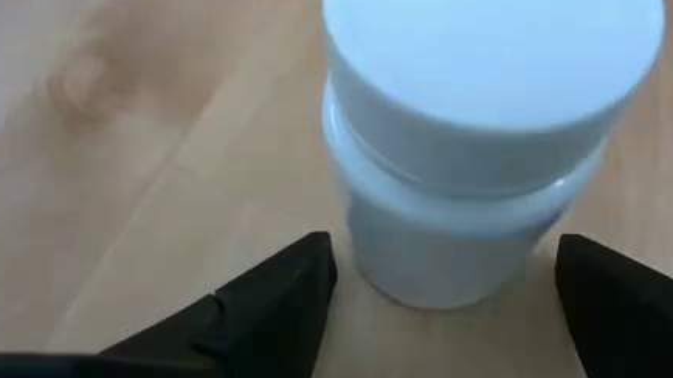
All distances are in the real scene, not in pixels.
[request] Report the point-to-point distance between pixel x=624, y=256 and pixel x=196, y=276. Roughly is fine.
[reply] ~0.08 m.
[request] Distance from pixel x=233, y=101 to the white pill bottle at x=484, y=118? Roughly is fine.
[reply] ~0.09 m.
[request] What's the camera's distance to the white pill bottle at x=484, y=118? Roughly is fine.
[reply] ~0.04 m.
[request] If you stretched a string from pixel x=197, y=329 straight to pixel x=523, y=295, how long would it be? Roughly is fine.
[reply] ~0.07 m.
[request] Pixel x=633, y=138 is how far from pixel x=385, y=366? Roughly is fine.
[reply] ~0.07 m.
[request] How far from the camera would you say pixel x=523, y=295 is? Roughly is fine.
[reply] ~0.10 m.
